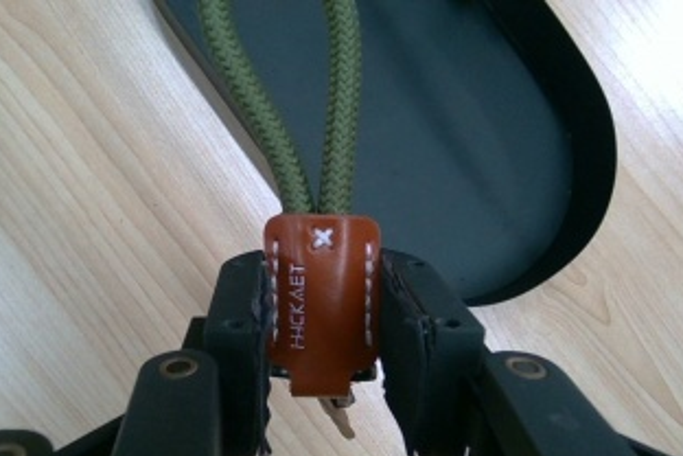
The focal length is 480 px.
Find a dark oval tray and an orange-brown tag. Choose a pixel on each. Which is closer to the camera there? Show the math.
Dark oval tray: pixel (487, 158), depth ≈ 25.8 cm
Orange-brown tag: pixel (322, 246), depth ≈ 9.4 cm
Compare the depths: 9.4 < 25.8
Closer: orange-brown tag
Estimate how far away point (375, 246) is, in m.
0.10
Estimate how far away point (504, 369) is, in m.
0.07
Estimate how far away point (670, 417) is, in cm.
26.0
